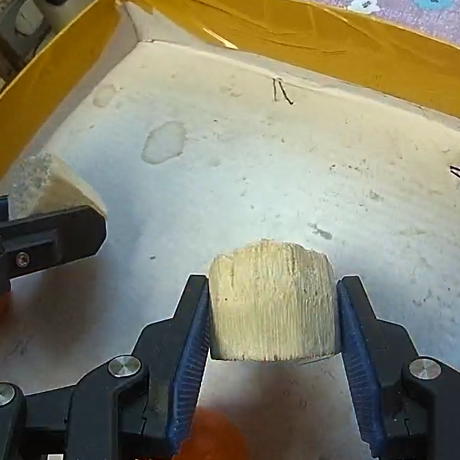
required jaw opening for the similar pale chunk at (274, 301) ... 3 cm
